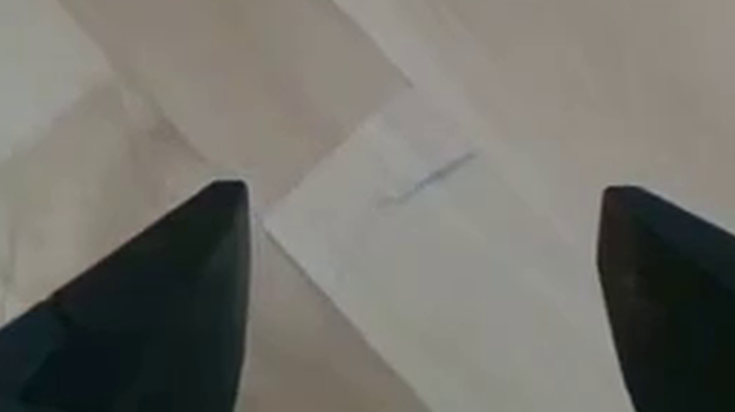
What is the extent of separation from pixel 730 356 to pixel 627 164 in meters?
0.139

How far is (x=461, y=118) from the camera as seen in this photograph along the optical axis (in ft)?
0.695

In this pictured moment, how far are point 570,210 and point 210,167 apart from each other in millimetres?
81

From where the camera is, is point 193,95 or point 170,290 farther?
point 193,95

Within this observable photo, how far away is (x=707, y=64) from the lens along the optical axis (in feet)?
0.725

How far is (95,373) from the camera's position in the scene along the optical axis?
6.7 centimetres

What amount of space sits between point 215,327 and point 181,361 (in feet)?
0.034

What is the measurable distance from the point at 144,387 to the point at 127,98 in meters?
0.144

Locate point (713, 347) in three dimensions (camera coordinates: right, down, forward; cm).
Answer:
(3.0, 1.2, 8.4)

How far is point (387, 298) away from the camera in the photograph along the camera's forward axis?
0.202 meters

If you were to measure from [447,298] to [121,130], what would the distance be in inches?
3.14

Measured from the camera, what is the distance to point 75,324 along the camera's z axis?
0.074 meters

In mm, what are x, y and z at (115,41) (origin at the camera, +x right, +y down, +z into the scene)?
(-57, -37, 206)

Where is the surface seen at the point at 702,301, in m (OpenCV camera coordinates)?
(0.030, 0.008, 0.085)

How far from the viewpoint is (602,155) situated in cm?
21.4

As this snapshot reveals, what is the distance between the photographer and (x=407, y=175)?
0.208m

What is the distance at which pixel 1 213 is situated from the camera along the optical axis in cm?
19.7

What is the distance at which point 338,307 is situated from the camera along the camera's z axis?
0.201 m

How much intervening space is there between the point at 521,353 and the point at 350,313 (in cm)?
3.7
